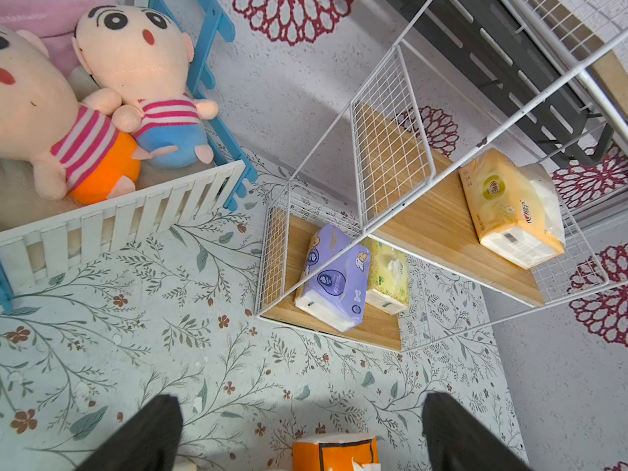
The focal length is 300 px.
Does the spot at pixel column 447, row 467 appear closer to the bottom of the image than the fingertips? yes
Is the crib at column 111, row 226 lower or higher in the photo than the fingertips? higher
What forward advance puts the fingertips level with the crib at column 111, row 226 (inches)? 9.3 in
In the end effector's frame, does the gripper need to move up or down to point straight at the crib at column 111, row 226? down
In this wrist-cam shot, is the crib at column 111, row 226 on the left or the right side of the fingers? left
